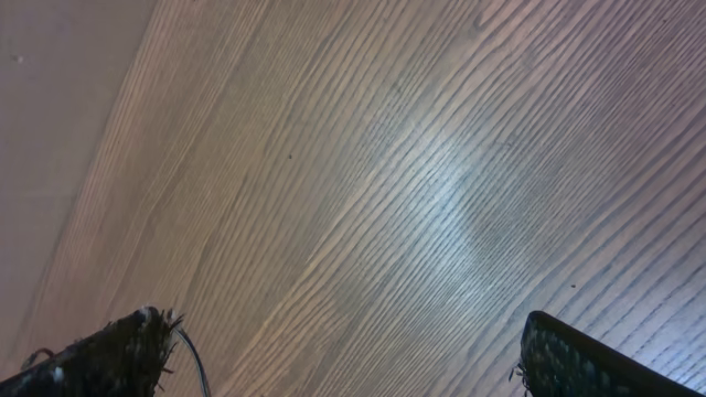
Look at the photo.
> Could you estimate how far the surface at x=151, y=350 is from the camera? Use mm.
86 millimetres, roughly.
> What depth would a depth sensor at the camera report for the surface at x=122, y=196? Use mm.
The depth is 502 millimetres.
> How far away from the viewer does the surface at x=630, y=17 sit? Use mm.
Close to 252 millimetres.
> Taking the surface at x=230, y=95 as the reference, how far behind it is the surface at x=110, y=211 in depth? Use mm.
by 102 millimetres
